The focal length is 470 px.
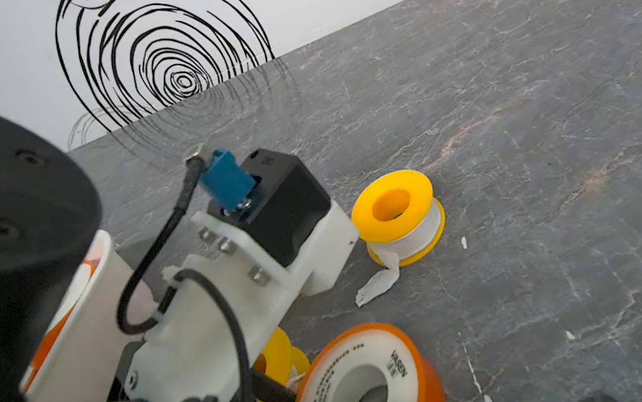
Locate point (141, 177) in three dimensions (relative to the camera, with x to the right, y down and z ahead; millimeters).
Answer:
(-206, -30, 603)

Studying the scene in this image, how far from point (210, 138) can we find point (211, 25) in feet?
0.60

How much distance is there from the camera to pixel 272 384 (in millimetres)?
252

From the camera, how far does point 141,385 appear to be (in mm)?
194

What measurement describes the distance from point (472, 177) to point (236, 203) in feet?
0.60

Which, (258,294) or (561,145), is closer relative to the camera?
(258,294)

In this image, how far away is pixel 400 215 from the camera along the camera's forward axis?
0.32m

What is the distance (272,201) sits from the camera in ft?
0.60

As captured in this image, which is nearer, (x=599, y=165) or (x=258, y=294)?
(x=258, y=294)

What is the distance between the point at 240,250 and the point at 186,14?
559 mm

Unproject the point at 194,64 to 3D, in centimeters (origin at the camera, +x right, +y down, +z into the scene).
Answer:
(-17.8, -18.8, 71.0)

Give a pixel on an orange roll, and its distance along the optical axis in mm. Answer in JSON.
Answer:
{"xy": [394, 357], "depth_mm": 228}

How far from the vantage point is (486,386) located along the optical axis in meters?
0.23

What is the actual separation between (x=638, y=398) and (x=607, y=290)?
4.9 centimetres

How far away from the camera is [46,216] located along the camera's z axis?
9.5 centimetres

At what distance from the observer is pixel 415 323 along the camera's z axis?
0.882 feet

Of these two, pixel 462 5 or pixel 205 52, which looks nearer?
pixel 462 5

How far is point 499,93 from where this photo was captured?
354 mm
